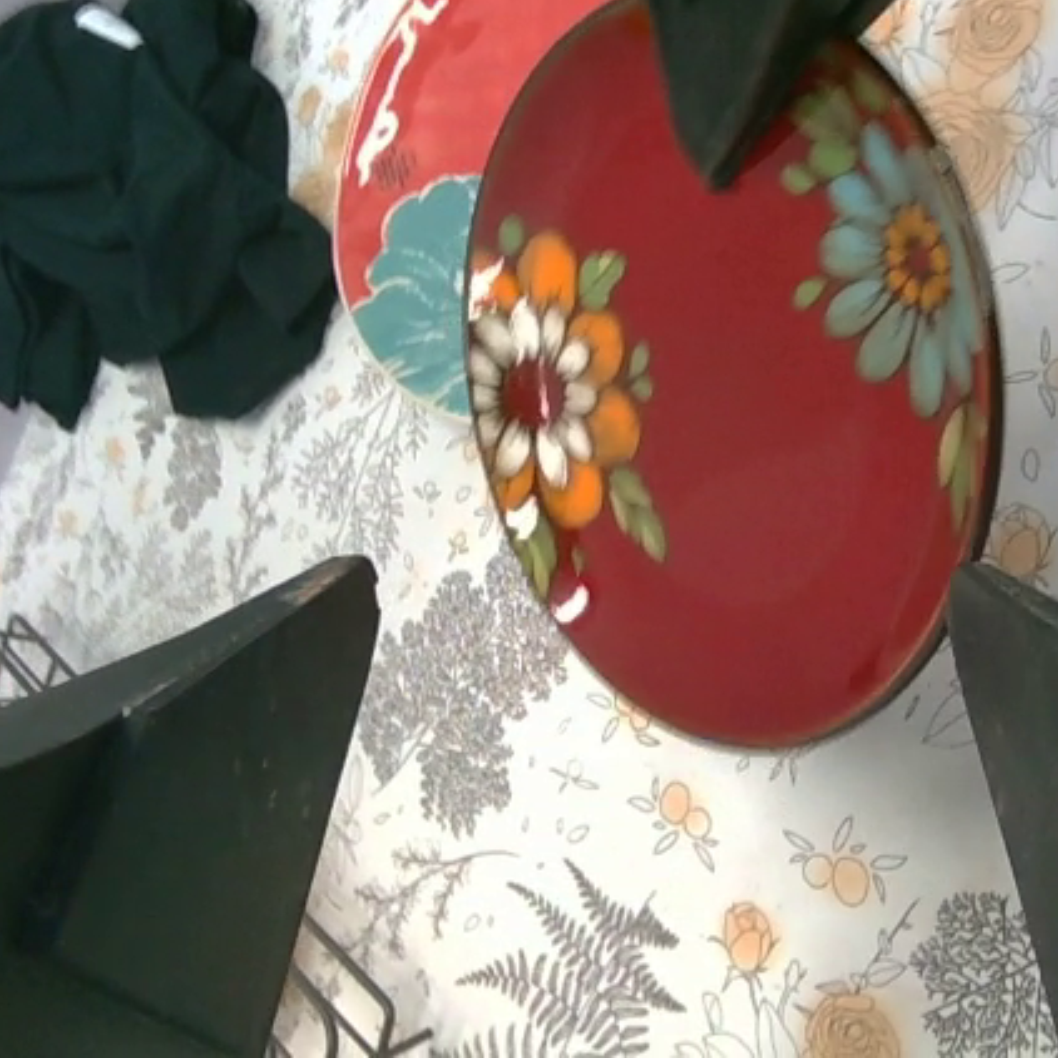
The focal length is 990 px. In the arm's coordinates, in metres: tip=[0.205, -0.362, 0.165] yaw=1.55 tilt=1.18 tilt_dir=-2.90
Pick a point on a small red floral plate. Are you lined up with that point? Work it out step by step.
Small red floral plate: pixel (735, 399)
Where the gripper would land if lowered straight down: (816, 611)
Offset right in the picture ≈ -0.015 m
Offset up in the picture ≈ 0.045 m
Picture right, in the arm's axes = (cos(yaw), sin(yaw)) = (cos(1.55), sin(1.55)) = (0.021, 1.000)
Picture up, in the arm's axes = (-sin(yaw), cos(yaw)) = (-1.000, 0.021)
Move = offset right × picture right + offset up × picture up = -0.015 × (0.021, 1.000) + 0.045 × (-1.000, 0.021) = (-0.045, -0.014) m
Target = tip + move = (0.205, -0.362) + (-0.045, -0.014) = (0.160, -0.376) m
Length of the move = √((-0.045)² + (-0.014)²) = 0.047 m
Lined up (within 0.02 m)? 0.047 ≥ 0.02, so no
